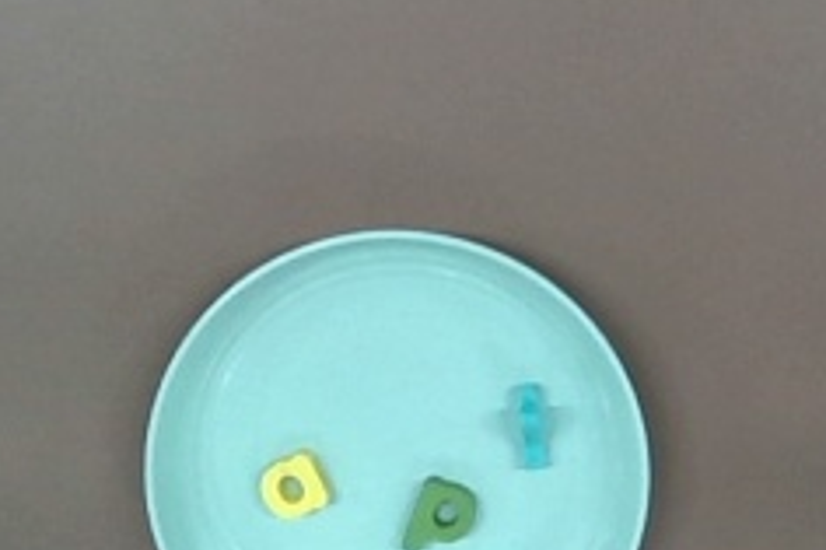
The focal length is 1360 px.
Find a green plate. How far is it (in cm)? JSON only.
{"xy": [372, 352], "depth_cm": 54.5}
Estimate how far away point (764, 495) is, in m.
0.555
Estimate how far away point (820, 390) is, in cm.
54.9
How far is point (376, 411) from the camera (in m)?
0.549
